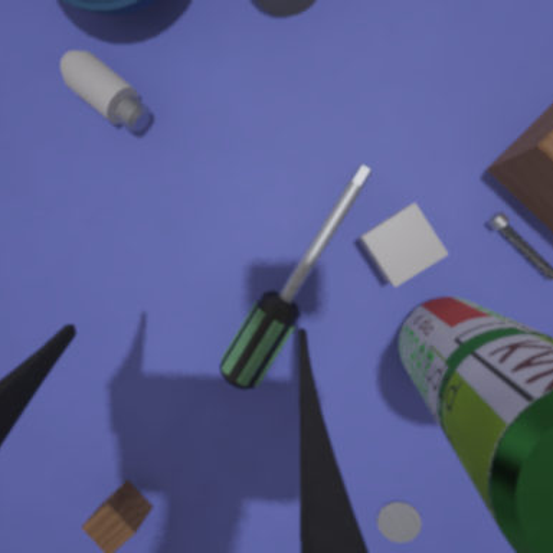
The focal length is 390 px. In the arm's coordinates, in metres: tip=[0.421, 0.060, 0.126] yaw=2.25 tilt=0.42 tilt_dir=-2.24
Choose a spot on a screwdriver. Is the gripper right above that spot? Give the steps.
Screwdriver: pixel (278, 308)
Going straight down, the gripper lands at: (239, 298)
Gap right in the image ≈ 0.028 m
Gap up in the image ≈ -0.001 m
Image right, in the arm's axes = (cos(yaw), sin(yaw)) = (cos(2.25), sin(2.25)) = (-0.628, 0.778)
Image up, in the arm's axes = (-sin(yaw), cos(yaw)) = (-0.778, -0.628)
Move = gap right * image right + gap up * image up = 0.028 * (-0.628, 0.778) + (-0.001) * (-0.778, -0.628) = (-0.017, 0.022) m
Target = tip + move = (0.421, 0.060) + (-0.017, 0.022) = (0.404, 0.082) m
Length of the move = sqrt((-0.017)^2 + 0.022^2) = 0.028 m
Lined up (within 0.02 m)? 0.028 >= 0.02, so no
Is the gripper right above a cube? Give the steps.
Cube: pixel (403, 245)
Going straight down, the gripper lands at: (239, 298)
Gap right in the image ≈ 0.089 m
Gap up in the image ≈ 0.034 m
Image right, in the arm's axes = (cos(yaw), sin(yaw)) = (cos(2.25), sin(2.25)) = (-0.628, 0.778)
Image up, in the arm's axes = (-sin(yaw), cos(yaw)) = (-0.778, -0.628)
Move = gap right * image right + gap up * image up = 0.089 * (-0.628, 0.778) + 0.034 * (-0.778, -0.628) = (-0.082, 0.048) m
Target = tip + move = (0.421, 0.060) + (-0.082, 0.048) = (0.339, 0.108) m
Length of the move = sqrt((-0.082)^2 + 0.048^2) = 0.095 m
Lined up (within 0.02 m)? 0.095 >= 0.02, so no
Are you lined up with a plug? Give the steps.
Plug: pixel (104, 90)
Going straight down, the gripper lands at: (239, 298)
Gap right in the image ≈ -0.067 m
Gap up in the image ≈ 0.112 m
Image right, in the arm's axes = (cos(yaw), sin(yaw)) = (cos(2.25), sin(2.25)) = (-0.628, 0.778)
Image up, in the arm's axes = (-sin(yaw), cos(yaw)) = (-0.778, -0.628)
Move = gap right * image right + gap up * image up = -0.067 * (-0.628, 0.778) + 0.112 * (-0.778, -0.628) = (-0.045, -0.122) m
Target = tip + move = (0.421, 0.060) + (-0.045, -0.122) = (0.376, -0.062) m
Length of the move = sqrt((-0.045)^2 + (-0.122)^2) = 0.130 m
Lined up (within 0.02 m)? 0.130 >= 0.02, so no
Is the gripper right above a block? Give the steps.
Block: pixel (117, 517)
Going straight down, the gripper lands at: (239, 298)
Gap right in the image ≈ -0.066 m
Gap up in the image ≈ -0.127 m
Image right, in the arm's axes = (cos(yaw), sin(yaw)) = (cos(2.25), sin(2.25)) = (-0.628, 0.778)
Image up, in the arm's axes = (-sin(yaw), cos(yaw)) = (-0.778, -0.628)
Move = gap right * image right + gap up * image up = -0.066 * (-0.628, 0.778) + (-0.127) * (-0.778, -0.628) = (0.140, 0.028) m
Target = tip + move = (0.421, 0.060) + (0.140, 0.028) = (0.561, 0.088) m
Length of the move = sqrt(0.140^2 + 0.028^2) = 0.143 m
Lined up (within 0.02 m)? 0.143 >= 0.02, so no
